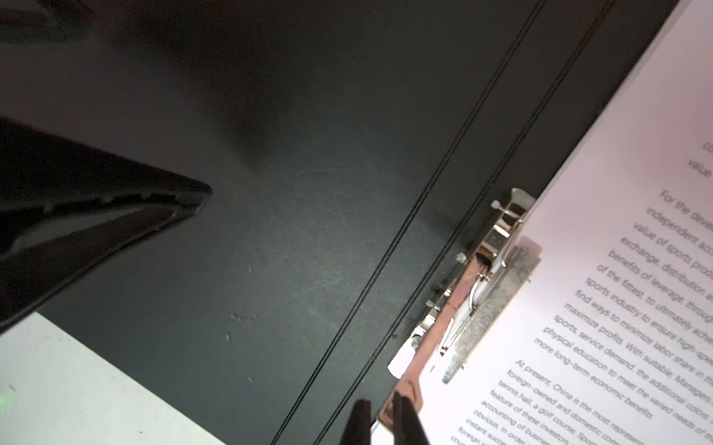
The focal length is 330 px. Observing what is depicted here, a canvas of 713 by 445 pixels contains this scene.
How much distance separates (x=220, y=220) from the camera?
0.17 metres

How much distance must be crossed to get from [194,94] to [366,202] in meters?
0.09

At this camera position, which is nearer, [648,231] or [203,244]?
[648,231]

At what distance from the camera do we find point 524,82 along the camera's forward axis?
119 mm

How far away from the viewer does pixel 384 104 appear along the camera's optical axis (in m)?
0.13

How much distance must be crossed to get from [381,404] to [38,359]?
225 millimetres

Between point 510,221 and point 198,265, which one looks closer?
point 510,221

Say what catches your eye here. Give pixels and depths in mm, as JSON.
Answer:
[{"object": "spine clip", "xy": [486, 292], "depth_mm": 139}]

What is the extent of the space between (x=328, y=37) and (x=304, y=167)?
49mm

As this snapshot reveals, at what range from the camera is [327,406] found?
6.93 inches

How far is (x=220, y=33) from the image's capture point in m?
0.14

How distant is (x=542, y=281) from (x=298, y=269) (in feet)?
0.35

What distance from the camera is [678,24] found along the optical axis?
0.10 metres

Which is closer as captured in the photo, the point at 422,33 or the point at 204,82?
the point at 422,33

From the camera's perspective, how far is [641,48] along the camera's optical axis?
0.11 m

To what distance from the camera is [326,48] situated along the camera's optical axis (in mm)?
134

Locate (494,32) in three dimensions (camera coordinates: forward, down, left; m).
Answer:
(0.118, -0.064, -0.050)

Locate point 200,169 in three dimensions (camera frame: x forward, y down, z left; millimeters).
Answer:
(161, -23, 72)
